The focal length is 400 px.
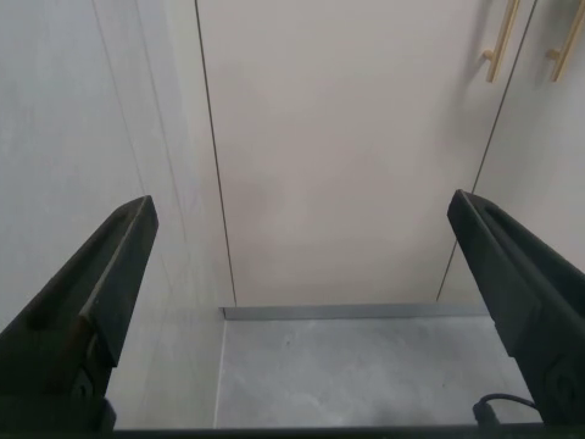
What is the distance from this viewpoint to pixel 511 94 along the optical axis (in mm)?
557

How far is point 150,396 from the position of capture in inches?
14.47

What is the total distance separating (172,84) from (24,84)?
0.923ft

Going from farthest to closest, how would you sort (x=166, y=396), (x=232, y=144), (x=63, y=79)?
1. (x=232, y=144)
2. (x=166, y=396)
3. (x=63, y=79)

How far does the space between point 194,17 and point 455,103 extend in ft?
1.169

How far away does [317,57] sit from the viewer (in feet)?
1.634

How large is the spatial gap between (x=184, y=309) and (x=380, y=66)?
15.59 inches

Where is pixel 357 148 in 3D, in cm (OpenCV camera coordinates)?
(9.3, -10.3, 58.4)

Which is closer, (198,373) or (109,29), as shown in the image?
(109,29)

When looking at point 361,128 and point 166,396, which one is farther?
point 361,128

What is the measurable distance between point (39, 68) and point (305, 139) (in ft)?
1.307

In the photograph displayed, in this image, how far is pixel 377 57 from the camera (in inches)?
19.87

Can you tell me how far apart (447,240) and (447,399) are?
0.306 metres

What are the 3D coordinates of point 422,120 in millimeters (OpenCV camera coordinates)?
(180, -139, 567)

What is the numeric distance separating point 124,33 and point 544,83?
53.1 cm

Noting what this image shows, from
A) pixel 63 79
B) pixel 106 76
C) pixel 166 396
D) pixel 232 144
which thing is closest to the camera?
pixel 63 79

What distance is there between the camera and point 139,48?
0.343 meters

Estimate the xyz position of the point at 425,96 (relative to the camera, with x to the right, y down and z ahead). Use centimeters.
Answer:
(17.8, -16.4, 54.5)

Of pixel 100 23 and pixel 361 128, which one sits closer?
pixel 100 23

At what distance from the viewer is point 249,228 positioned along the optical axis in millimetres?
660

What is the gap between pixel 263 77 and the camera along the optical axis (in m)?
0.507

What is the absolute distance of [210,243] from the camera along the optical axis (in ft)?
2.192

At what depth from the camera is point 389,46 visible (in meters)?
0.499
